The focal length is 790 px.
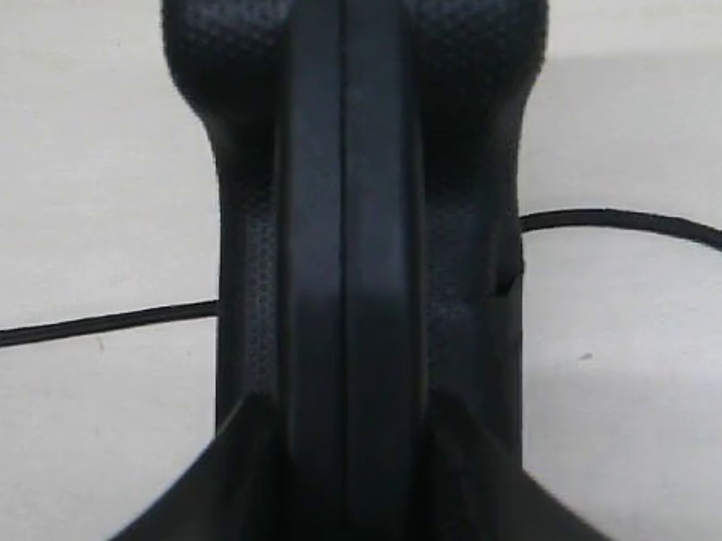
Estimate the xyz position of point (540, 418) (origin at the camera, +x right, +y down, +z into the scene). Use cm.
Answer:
(6.7, 5.6, 30.1)

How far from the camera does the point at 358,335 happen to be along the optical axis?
105 mm

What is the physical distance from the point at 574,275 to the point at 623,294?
19 mm

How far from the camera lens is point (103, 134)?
35.6 centimetres

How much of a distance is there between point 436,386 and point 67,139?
277 millimetres

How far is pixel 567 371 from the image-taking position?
301mm

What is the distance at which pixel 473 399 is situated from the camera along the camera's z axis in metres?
0.142

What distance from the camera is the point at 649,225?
30.3 centimetres

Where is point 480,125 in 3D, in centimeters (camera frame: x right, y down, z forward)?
(1.9, -2.3, 12.6)

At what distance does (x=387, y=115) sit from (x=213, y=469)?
0.172 ft

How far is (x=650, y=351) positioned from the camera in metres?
0.297

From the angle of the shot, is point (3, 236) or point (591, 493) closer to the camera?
point (591, 493)

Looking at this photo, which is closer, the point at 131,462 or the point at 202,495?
the point at 202,495

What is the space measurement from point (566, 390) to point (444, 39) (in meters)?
0.213

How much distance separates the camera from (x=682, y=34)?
0.312 metres

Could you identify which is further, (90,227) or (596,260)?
(90,227)

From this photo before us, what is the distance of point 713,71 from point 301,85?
249mm

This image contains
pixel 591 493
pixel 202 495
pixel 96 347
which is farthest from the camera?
pixel 96 347

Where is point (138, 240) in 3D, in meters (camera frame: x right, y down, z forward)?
(-0.098, -0.013, 0.344)

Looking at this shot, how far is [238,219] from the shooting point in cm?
14.1

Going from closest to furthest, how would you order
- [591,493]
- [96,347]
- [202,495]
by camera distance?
1. [202,495]
2. [591,493]
3. [96,347]

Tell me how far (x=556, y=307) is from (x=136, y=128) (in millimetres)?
199

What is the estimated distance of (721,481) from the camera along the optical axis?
287mm
